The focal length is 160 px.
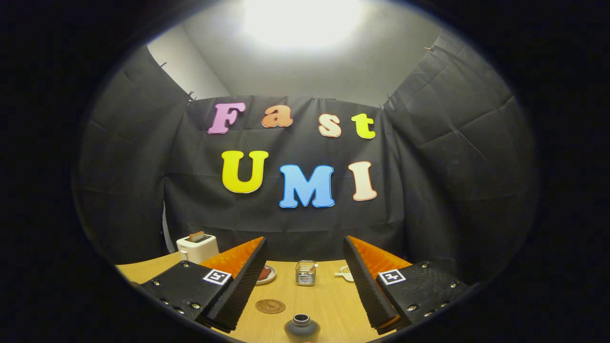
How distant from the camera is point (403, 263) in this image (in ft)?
0.26

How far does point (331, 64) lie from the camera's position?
1483 millimetres

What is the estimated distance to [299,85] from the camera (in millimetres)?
1853

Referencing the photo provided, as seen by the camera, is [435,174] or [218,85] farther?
[218,85]

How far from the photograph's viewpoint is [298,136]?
984 mm

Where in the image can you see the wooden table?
(329,304)

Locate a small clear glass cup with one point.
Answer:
(305,273)

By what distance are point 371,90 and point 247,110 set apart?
1719 mm

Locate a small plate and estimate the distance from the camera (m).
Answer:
[266, 275], 0.485 m

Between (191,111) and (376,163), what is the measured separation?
1.66m

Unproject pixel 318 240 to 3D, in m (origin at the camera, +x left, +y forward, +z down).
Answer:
(-0.053, 0.826, 0.412)

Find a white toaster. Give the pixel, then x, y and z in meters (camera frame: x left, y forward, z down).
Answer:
(197,247), at (0.443, 0.441, 0.320)

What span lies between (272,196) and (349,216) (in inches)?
18.26

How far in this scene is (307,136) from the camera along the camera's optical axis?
0.98m

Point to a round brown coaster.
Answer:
(270,306)

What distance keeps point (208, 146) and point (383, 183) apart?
1229 millimetres

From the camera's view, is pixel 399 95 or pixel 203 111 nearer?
pixel 399 95

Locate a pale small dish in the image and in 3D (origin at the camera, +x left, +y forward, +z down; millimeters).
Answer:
(346, 273), at (-154, 515, 453)

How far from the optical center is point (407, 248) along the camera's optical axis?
690 mm

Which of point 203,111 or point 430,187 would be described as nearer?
point 430,187

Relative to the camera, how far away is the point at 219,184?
889mm

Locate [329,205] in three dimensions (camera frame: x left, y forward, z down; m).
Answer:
(-0.119, 0.883, 0.183)

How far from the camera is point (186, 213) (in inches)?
32.18
